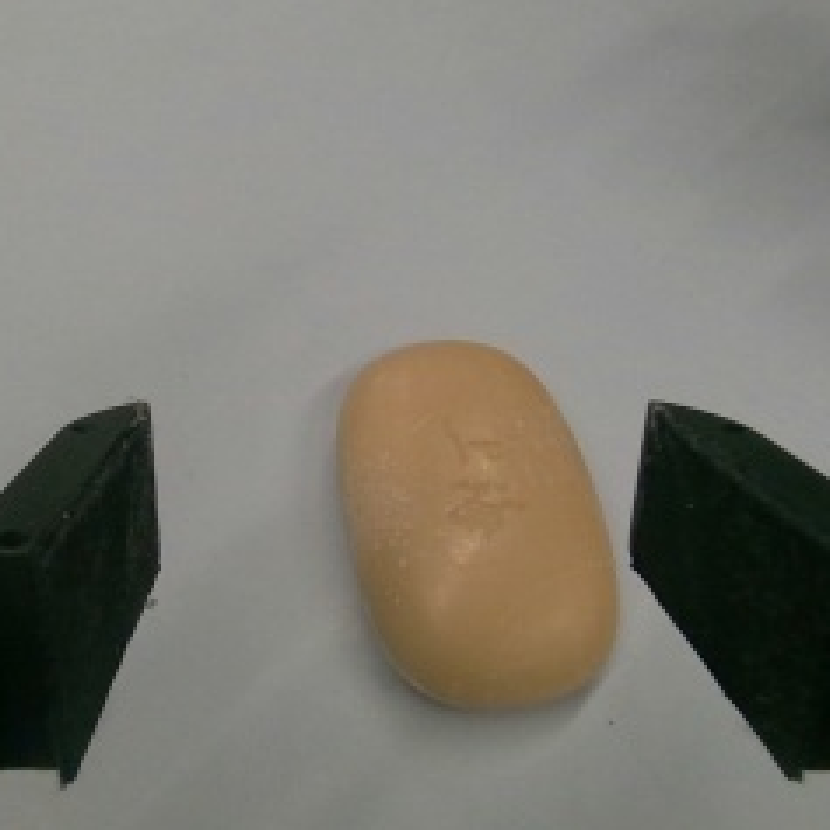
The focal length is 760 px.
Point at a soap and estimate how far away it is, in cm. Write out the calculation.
Position in the image: (474, 516)
Edges: (434, 339), (516, 708)
Apparent size = sqrt((516 - 434)^2 + (708 - 339)^2) = 378 px
Physical size ≈ 9.0 cm
Distance from the camera = focal length * physical size / apparent size = 760 * 9.0 / 378 = 18.1 cm
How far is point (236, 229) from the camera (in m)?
0.248
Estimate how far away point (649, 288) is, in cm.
23.4
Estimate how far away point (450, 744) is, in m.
0.161
